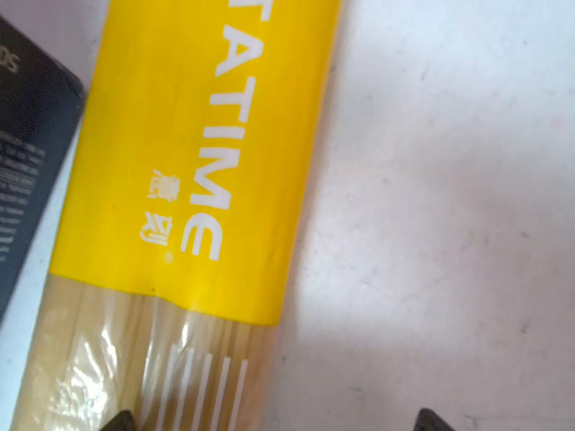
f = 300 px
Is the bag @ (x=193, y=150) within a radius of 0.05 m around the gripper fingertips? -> Nope
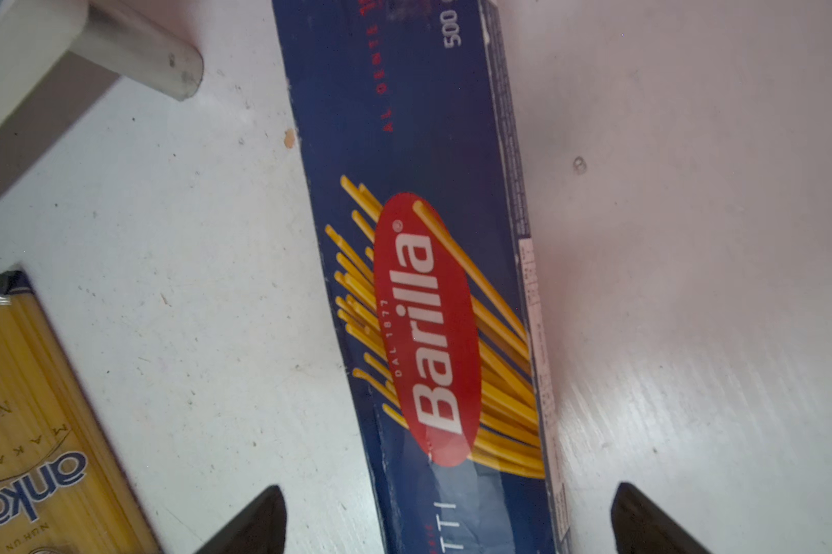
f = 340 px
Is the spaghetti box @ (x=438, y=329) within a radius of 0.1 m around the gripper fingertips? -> Yep
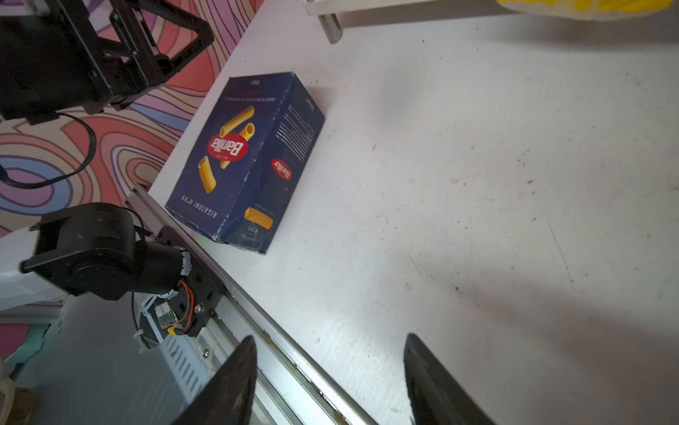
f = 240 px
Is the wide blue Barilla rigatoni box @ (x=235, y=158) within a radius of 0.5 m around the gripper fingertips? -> Yep
